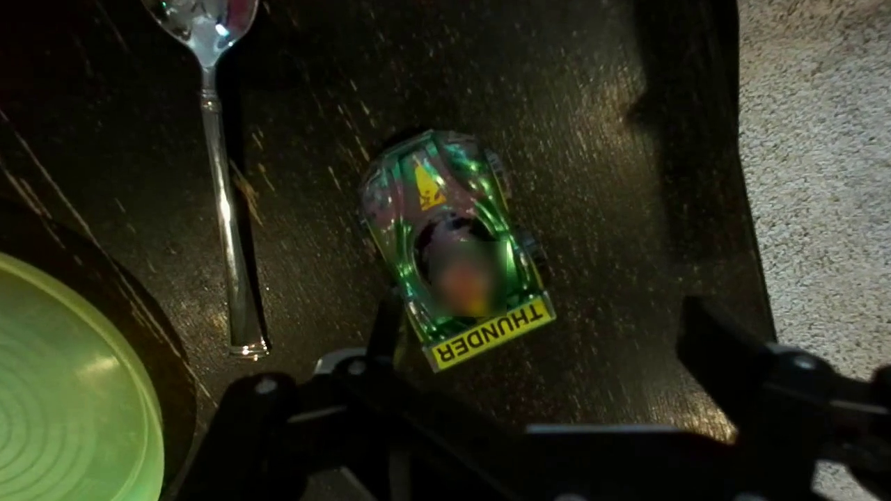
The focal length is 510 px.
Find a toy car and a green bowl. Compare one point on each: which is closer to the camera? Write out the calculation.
Toy car: pixel (465, 263), depth ≈ 17.9 cm
Green bowl: pixel (81, 439), depth ≈ 23.3 cm
Compare the depths: 17.9 < 23.3
Closer: toy car
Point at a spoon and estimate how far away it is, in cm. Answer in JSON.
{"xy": [209, 23], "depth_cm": 17.5}
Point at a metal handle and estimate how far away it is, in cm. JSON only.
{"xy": [248, 343], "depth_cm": 22.8}
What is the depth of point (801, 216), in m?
0.677
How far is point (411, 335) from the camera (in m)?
0.237
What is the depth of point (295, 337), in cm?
23.2
